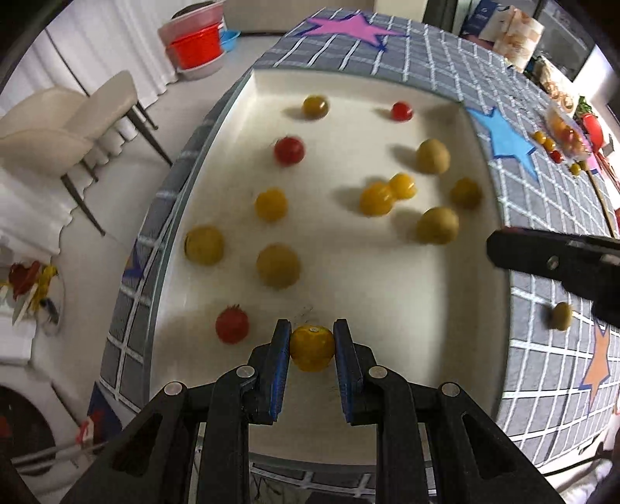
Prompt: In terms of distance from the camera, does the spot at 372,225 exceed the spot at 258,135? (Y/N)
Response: N

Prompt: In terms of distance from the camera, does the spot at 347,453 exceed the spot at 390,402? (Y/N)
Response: Y

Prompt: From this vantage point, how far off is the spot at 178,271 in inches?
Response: 5.2 inches.

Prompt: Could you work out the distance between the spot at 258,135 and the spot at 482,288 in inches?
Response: It's about 8.4 inches.

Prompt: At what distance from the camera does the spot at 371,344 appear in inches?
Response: 5.3 inches.

